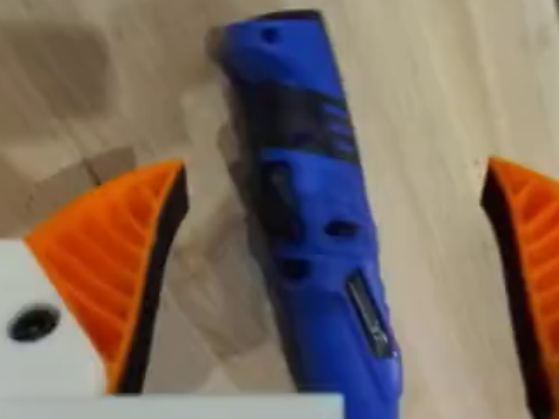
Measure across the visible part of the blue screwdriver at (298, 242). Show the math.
Physical size ~ 5.6 cm
Edge pixels: (253, 253), (374, 225)
Apparent size = sqrt((374 - 253)**2 + (253 - 225)**2) = 124 px
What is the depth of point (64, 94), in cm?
21.5
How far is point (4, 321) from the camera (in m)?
0.117
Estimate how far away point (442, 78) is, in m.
0.351
